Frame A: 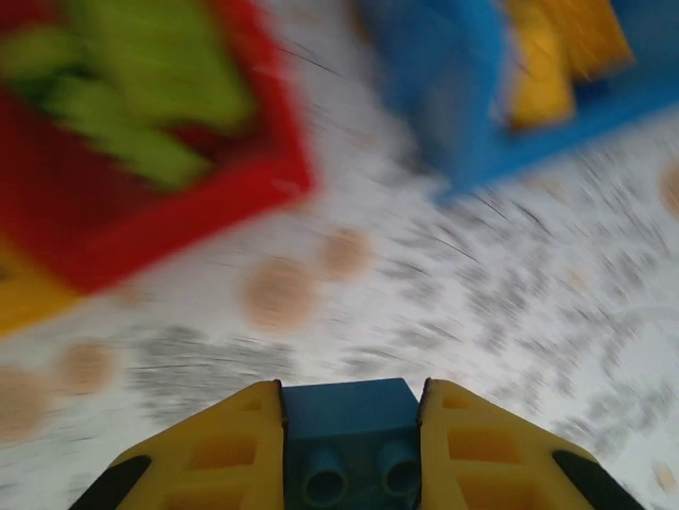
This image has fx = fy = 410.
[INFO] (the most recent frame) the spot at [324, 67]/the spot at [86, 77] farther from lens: spot at [324, 67]
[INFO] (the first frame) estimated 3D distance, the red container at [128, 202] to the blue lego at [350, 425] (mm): 186
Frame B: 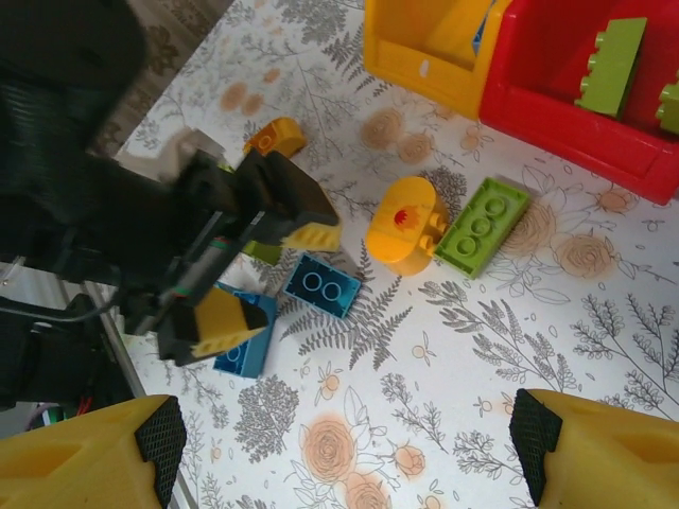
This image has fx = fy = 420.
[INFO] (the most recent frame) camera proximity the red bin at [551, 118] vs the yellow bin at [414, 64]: red bin
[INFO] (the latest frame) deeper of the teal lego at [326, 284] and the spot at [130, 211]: teal lego at [326, 284]
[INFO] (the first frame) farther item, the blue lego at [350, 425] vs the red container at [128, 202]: red container
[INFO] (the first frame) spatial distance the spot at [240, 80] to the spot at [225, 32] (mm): 23
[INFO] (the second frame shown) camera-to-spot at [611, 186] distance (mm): 248
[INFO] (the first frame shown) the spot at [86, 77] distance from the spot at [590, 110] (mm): 228
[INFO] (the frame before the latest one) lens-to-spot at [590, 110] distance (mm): 188
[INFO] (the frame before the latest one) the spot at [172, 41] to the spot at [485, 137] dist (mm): 140
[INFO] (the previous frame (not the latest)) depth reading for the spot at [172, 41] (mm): 179
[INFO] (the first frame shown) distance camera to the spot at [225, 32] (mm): 191
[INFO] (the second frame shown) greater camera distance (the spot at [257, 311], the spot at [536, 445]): spot at [257, 311]
